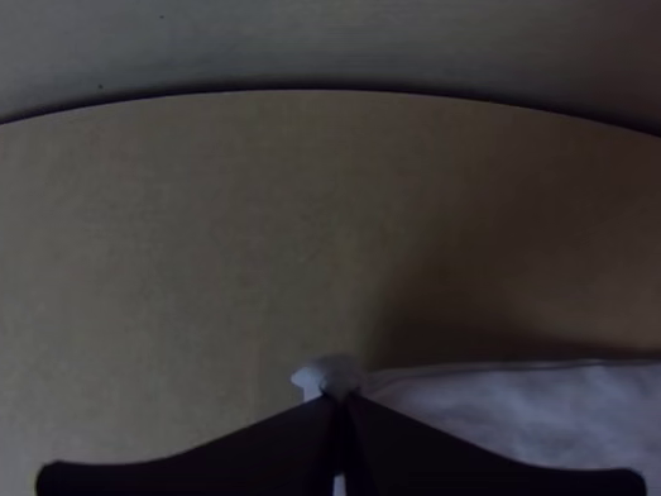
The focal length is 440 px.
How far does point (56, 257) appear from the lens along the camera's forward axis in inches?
6.87

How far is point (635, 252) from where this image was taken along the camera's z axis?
15.9 centimetres

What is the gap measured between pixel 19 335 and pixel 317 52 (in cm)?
19.2

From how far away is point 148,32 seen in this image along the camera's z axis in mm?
177

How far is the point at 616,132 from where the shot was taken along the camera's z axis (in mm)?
173

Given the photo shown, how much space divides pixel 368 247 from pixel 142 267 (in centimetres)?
9.2

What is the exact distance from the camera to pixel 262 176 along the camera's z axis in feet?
0.576

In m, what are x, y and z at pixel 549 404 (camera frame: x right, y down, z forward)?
(0.079, 0.055, 0.137)

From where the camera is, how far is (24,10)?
0.496 feet

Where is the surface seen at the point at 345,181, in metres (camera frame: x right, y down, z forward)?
(0.006, -0.026, 0.173)

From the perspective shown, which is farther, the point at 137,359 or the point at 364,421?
the point at 137,359

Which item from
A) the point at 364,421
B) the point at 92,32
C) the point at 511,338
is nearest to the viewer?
the point at 364,421

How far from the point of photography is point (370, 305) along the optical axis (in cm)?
15.8

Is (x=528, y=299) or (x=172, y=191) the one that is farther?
(x=172, y=191)

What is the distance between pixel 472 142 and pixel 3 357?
23.8cm

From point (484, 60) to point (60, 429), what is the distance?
0.248 meters

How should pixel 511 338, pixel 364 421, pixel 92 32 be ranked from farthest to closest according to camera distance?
pixel 92 32, pixel 511 338, pixel 364 421

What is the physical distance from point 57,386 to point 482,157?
207mm

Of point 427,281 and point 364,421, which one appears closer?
point 364,421

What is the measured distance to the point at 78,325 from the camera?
164mm

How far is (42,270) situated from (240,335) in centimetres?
10.6

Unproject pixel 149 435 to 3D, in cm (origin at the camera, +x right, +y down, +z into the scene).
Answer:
(-7.1, 7.1, 14.8)

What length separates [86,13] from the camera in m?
0.160
